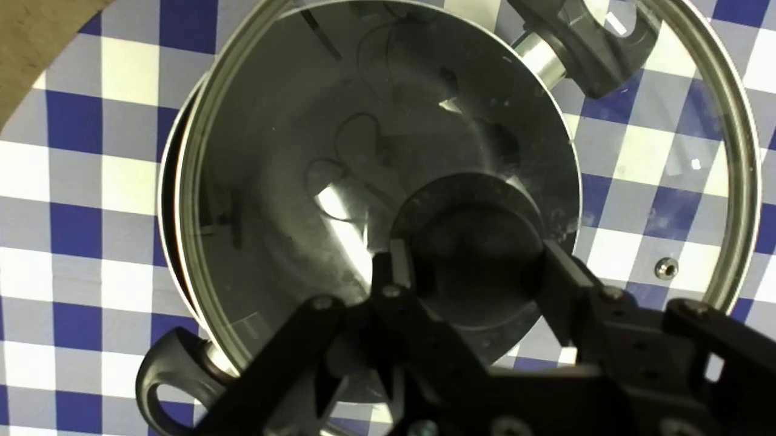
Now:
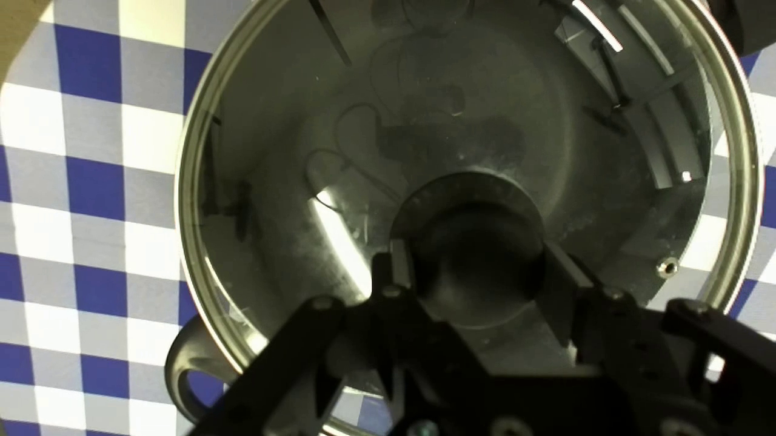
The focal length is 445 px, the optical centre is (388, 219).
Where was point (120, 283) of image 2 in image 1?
[96, 318]
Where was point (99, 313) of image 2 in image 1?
[75, 348]
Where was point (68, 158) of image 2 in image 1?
[51, 204]
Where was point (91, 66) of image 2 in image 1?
[76, 124]
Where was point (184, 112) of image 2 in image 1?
[157, 159]
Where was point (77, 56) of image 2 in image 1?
[65, 116]
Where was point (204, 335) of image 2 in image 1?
[171, 351]
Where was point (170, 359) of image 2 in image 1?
[140, 375]
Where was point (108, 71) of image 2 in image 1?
[91, 127]
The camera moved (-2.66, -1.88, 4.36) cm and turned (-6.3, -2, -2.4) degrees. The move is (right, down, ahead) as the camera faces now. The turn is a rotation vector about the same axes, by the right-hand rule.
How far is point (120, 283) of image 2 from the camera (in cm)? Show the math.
Match in image 1: (96, 318)
Lens distortion: small
Corrected for the turn = (96, 318) rotated by (6.3, 2, 2.4) degrees = (120, 255)
Shift in y = 255 - 283 = -28 px
Pixels from centre = 255 - 219 = 36 px
Depth = (focal length * move down - pixels from centre * move ahead) / shift = (445 * (-1.88) - 36 * 4.36) / (-28) = (-836.6 - 156.96) / (-28) = -993.56 / (-28) = 35.5 cm
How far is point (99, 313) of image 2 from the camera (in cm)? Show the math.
Match in image 1: (75, 348)
Lens distortion: small
Corrected for the turn = (75, 348) rotated by (6.3, 2, 2.4) degrees = (101, 282)
Shift in y = 282 - 313 = -31 px
Pixels from centre = 282 - 219 = 63 px
Depth = (focal length * move down - pixels from centre * move ahead) / shift = (445 * (-1.88) - 63 * 4.36) / (-31) = (-836.6 - 274.68) / (-31) = -1111.28 / (-31) = 35.8 cm
